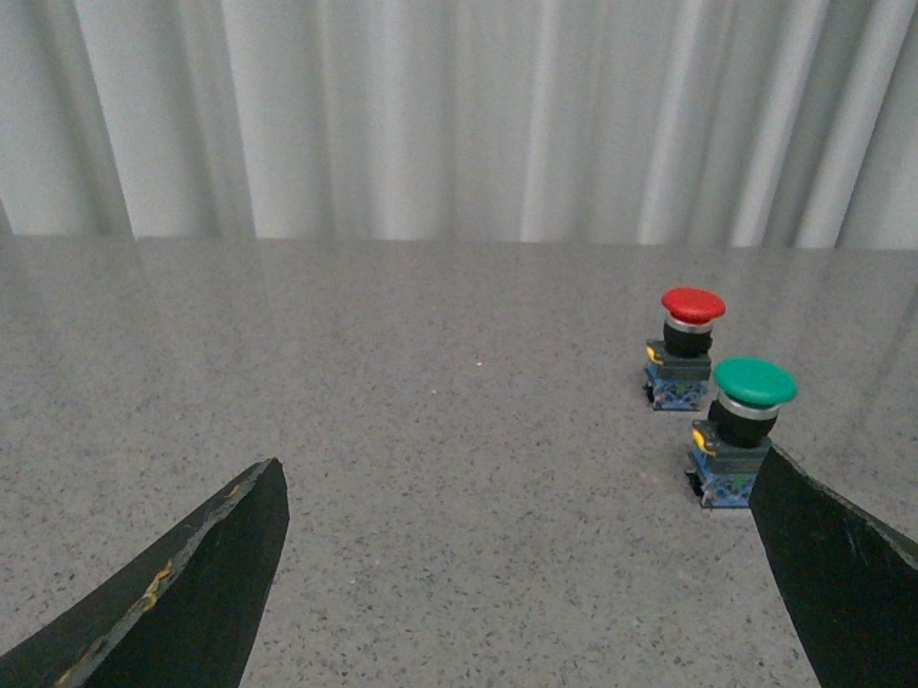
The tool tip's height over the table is 5.9 inches.
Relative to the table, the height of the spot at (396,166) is 3.2 inches.
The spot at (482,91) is 6.3 inches above the table.
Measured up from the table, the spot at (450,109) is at 5.5 inches.
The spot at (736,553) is 0.0 inches above the table.
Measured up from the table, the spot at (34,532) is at 0.0 inches.
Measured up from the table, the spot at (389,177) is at 2.7 inches.
